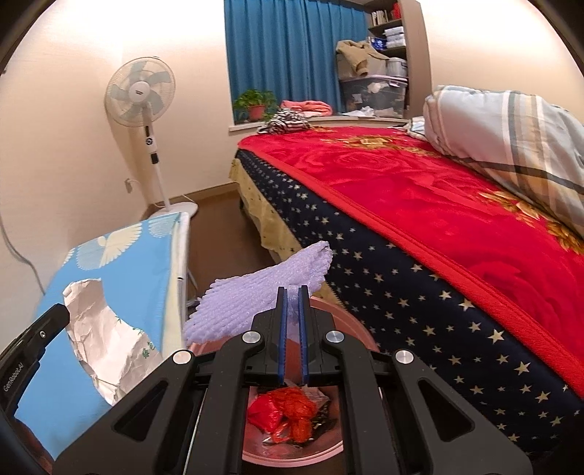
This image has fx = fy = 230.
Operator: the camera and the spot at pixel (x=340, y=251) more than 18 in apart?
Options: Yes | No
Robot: No
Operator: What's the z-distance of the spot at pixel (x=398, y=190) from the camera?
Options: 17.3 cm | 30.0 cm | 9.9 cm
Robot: 30.0 cm
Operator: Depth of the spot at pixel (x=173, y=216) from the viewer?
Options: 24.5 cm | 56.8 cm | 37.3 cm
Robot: 56.8 cm
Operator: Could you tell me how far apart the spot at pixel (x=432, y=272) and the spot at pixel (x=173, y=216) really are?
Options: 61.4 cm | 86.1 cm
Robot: 61.4 cm
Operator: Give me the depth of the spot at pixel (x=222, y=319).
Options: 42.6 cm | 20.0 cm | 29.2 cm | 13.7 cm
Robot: 13.7 cm
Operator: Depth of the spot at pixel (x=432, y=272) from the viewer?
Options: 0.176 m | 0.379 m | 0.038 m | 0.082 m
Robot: 0.176 m
